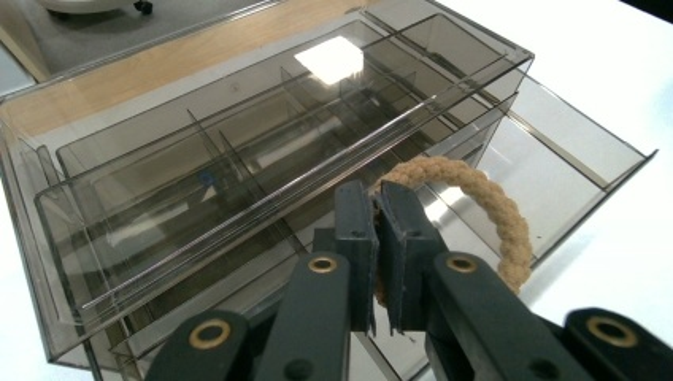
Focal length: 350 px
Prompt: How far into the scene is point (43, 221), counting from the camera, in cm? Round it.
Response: 12 cm

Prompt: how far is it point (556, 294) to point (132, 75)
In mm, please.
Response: 406 mm

